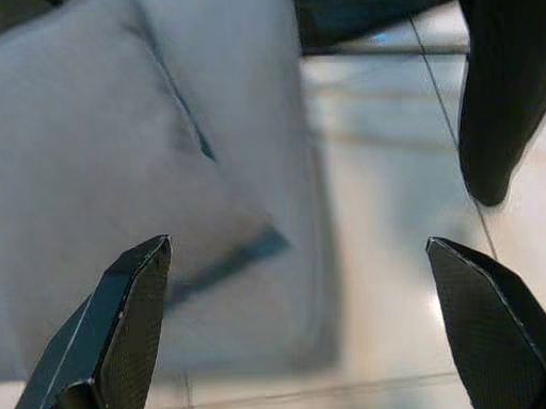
Question: What's the distance from my viewpoint to pixel (131, 168)? Tell me briefly.
Answer: Estimated at 34.7 cm.

Question: What's the camera's distance to the pillow seen at (105, 178)? Tell me briefly.
Answer: 35.0 cm.

Question: Tell me the distance from the viewpoint to pixel (59, 141). Tell me briefly.
Answer: The camera is 38.0 cm from pixel (59, 141).

Question: How long would a straight line from the pillow seen at (105, 178) to pixel (59, 141) be? Tell me briefly.
Answer: ~7.1 cm

Question: I'd like the distance from the camera to pixel (241, 283). Tell me briefly.
Answer: That's 39.9 cm.

Question: How much more distant from the viewpoint is pixel (339, 109) than pixel (244, 221)? Tell me briefly.
Answer: 50.8 cm more distance.

Question: Check if pixel (446, 123) is closer to camera than pixel (19, 295). True or false?
Answer: false

